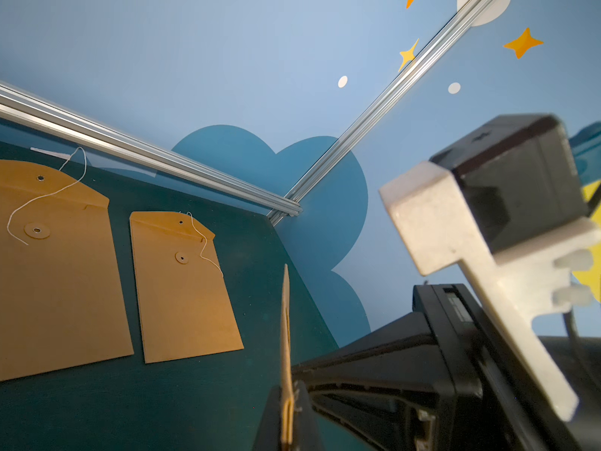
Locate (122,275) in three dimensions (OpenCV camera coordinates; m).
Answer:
(-0.255, 0.067, 0.342)

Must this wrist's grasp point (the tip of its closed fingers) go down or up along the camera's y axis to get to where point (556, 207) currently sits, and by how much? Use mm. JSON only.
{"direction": "up", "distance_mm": 62}

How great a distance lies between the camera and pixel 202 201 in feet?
1.940

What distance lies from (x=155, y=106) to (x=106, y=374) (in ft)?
1.275

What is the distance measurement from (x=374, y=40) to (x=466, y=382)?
637 mm

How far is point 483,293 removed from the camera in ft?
0.267

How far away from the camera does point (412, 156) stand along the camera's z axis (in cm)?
67.4

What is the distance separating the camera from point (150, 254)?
392 mm

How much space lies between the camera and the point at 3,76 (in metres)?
0.313

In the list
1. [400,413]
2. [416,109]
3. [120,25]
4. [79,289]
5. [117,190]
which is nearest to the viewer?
[400,413]

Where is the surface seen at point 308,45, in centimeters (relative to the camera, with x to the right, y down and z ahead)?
(1.3, -31.3, 50.0)

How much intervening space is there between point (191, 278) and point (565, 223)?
0.448m

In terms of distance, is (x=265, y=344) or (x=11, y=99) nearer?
(x=11, y=99)

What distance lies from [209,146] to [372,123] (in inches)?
17.44

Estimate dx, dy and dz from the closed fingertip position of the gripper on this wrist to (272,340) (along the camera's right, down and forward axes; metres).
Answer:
(-0.052, 0.158, 0.396)

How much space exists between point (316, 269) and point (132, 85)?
58.8 cm

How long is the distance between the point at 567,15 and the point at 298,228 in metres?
0.712

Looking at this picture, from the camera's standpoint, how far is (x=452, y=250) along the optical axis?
8.2cm

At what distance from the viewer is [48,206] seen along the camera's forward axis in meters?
0.320

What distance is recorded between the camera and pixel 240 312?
0.467 meters

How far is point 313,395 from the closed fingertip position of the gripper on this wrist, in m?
0.036

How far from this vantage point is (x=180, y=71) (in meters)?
0.416

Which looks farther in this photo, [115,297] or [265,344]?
[265,344]

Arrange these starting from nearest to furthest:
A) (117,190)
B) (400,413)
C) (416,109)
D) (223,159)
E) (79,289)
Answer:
1. (400,413)
2. (79,289)
3. (117,190)
4. (223,159)
5. (416,109)

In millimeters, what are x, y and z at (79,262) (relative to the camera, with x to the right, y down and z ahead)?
(-286, 45, 307)

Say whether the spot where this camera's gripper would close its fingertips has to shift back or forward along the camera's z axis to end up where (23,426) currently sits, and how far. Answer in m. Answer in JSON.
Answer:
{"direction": "forward", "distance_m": 0.102}

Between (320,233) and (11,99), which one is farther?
(320,233)
